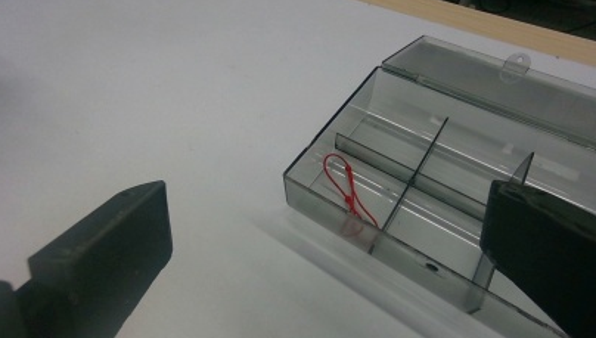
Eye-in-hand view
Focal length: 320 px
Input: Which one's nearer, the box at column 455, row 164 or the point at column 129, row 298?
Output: The point at column 129, row 298
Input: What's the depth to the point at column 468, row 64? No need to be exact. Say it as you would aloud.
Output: Thirty-one centimetres
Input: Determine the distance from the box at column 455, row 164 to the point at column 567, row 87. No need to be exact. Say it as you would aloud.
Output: Fifteen centimetres
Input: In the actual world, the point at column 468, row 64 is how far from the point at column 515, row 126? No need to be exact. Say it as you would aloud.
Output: Twelve centimetres
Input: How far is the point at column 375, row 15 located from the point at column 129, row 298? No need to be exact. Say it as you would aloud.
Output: Thirty-nine centimetres
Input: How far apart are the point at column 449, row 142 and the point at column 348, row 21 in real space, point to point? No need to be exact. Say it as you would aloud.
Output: Nineteen centimetres
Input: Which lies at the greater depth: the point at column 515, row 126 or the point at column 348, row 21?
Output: The point at column 348, row 21
